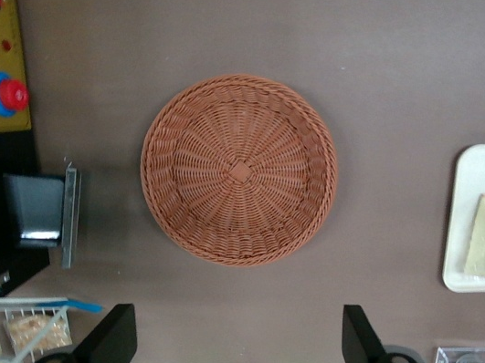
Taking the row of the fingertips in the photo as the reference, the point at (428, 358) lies below it.
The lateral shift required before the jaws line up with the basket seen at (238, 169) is 3.2 centimetres left.
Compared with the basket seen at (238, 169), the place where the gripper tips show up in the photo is lower.
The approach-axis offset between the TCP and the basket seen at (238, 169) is 41.3 centimetres.
